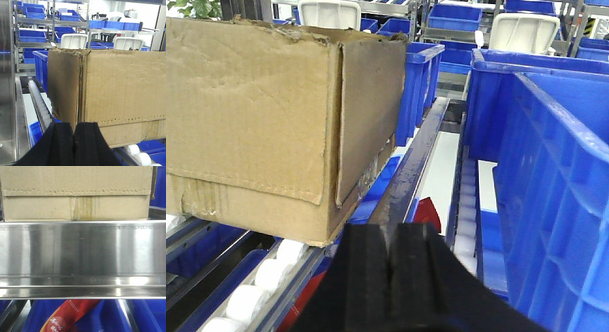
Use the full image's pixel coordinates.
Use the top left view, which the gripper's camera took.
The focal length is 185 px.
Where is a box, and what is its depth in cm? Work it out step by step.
Location: (131, 93)
Endpoints: (119, 145), (121, 50)
Size in pixels = sqrt((121 - 119)**2 + (145 - 50)**2) = 95 px
Physical size ~ 19.5 cm
Distance = focal length * physical size / size in pixels = 185 * 19.5 / 95 = 38.0 cm
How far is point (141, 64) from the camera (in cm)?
35.5
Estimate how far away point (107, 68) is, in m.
0.327
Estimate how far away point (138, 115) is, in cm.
37.6
